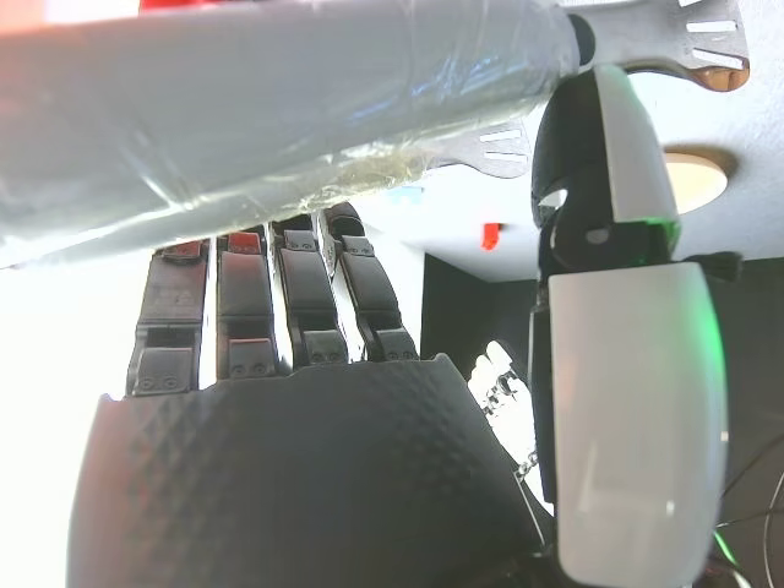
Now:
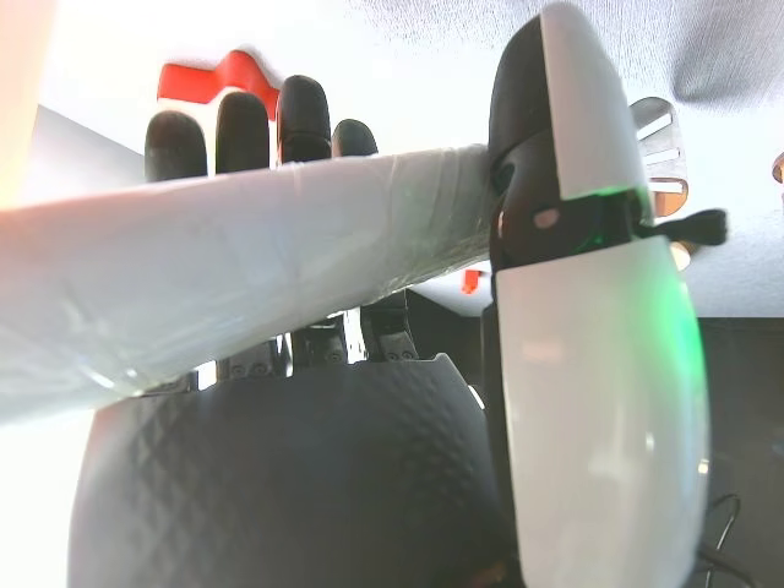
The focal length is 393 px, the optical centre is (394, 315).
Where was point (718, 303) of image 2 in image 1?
[761, 240]
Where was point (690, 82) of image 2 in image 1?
out of view
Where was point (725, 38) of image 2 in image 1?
out of view
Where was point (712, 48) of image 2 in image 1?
out of view
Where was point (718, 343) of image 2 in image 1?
[763, 287]
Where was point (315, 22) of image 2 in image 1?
out of view
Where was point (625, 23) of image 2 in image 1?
out of view
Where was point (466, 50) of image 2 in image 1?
out of view
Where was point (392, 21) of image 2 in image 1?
out of view
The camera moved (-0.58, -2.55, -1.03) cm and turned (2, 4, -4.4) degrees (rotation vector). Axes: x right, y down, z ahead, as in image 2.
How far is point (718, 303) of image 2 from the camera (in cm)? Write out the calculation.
Same point in image 1: (761, 240)
Lens distortion: too large to triangulate
Depth ≈ 48.9 cm
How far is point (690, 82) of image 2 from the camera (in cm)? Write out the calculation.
Same point in image 1: out of view, so can't triangulate
Depth ≈ 14.5 cm
